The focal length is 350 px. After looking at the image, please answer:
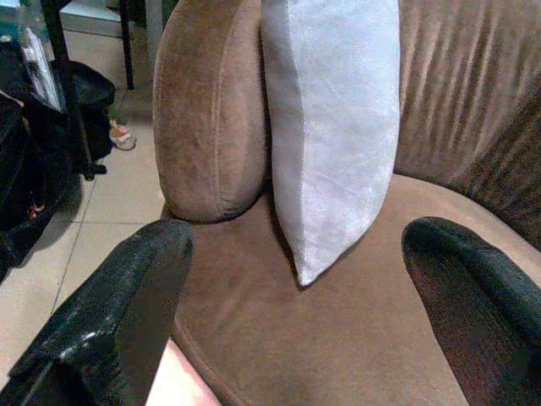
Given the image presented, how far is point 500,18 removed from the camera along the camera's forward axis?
1.961 ft

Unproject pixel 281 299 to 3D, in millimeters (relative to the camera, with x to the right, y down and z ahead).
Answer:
(9, 121, 430)

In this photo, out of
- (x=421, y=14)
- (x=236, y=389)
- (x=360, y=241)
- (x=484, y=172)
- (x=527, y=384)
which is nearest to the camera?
(x=527, y=384)

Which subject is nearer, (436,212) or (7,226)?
(436,212)

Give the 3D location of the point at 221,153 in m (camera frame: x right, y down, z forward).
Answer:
(-0.065, -0.061, 0.434)

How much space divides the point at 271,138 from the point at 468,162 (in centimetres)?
43.1

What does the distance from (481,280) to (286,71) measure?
1.129ft

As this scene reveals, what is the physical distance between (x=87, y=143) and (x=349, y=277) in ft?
2.791

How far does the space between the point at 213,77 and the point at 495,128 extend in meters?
0.537

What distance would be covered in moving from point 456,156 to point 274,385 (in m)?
0.546

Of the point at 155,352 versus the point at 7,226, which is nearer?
the point at 155,352

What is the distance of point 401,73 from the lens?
2.009ft

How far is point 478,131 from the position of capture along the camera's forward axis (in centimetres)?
64.5

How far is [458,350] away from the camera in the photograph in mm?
80

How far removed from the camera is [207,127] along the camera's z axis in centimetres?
40.9

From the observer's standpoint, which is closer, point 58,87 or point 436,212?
point 436,212

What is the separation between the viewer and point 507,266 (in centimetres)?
6.9

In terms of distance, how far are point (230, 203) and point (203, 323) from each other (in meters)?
0.164

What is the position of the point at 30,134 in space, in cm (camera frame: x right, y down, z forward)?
(-61.5, -17.2, 86.7)

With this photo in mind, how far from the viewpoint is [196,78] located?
0.397 m

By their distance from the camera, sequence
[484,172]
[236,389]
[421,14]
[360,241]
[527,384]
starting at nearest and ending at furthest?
[527,384] < [236,389] < [360,241] < [421,14] < [484,172]

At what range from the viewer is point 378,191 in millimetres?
434

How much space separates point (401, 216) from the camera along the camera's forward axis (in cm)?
58.3
